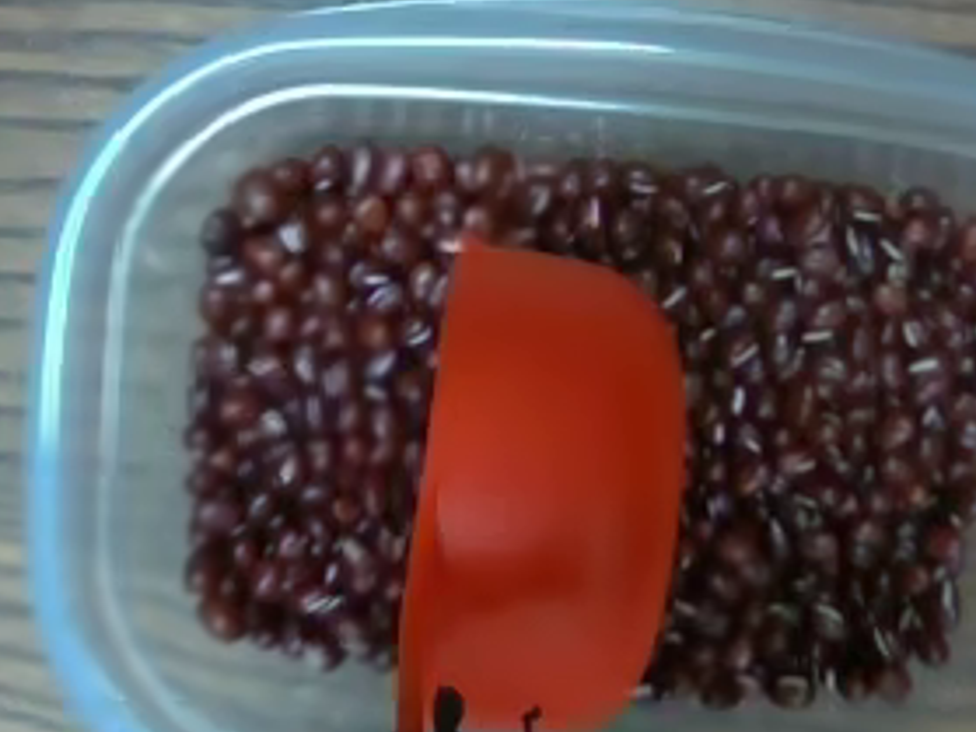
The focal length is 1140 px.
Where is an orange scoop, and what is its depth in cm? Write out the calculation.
Location: (561, 411)
Edge pixels: (517, 728), (582, 264)
Apparent span = √((582 - 517)² + (728 - 264)²) = 469 px
Actual span ≈ 5.4 cm
Depth = focal length · actual span / apparent span = 1140 · 5.4 / 469 = 13.1 cm
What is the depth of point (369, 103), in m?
0.160
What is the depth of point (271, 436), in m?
0.186
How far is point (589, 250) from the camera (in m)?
0.184
